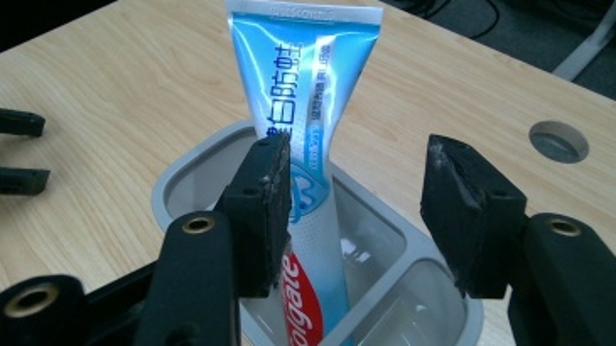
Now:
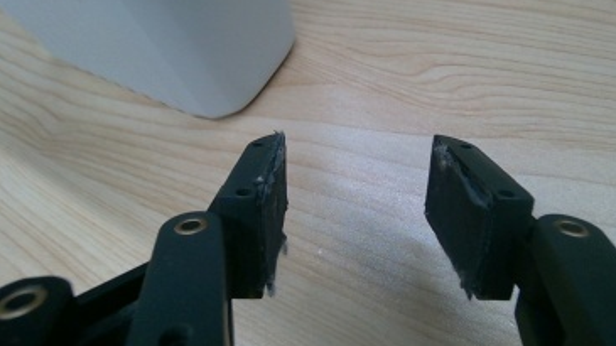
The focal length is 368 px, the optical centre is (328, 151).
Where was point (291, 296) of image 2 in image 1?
out of view
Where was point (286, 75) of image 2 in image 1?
out of view
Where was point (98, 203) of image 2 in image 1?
out of view
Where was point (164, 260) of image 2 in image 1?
on the gripper
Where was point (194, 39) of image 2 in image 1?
out of view
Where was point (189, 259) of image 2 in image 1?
on the gripper
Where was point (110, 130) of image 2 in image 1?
out of view
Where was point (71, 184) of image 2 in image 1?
out of view
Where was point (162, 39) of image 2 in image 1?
out of view
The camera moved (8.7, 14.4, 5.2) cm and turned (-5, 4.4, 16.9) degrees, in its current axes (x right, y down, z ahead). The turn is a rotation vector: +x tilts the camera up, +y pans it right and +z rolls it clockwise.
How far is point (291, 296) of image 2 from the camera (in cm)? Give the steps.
Same point in image 1: out of view, so can't triangulate
Depth ≈ 12.4 cm
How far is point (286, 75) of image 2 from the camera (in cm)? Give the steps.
Same point in image 1: out of view, so can't triangulate
Depth ≈ 17.6 cm
